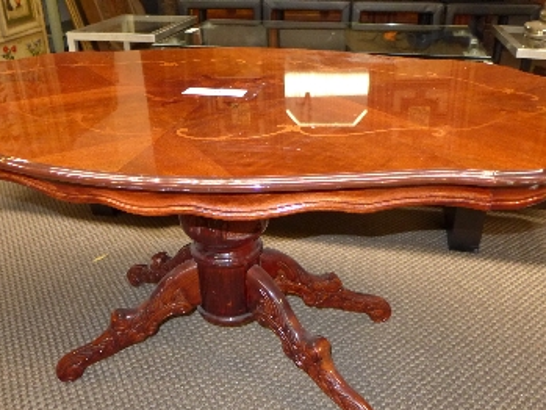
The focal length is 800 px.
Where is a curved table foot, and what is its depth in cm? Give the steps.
Pixel: (138, 321)
Edge pixels: (58, 377), (197, 277)
Size in the image = sqrt((197 - 58)**2 + (377 - 277)**2) = 171 px
True size ~ 36.0 cm
Depth = focal length * true size / size in the image = 800 * 36.0 / 171 = 168.4 cm
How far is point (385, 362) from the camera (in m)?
1.75
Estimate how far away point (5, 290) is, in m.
1.98
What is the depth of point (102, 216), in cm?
235.2
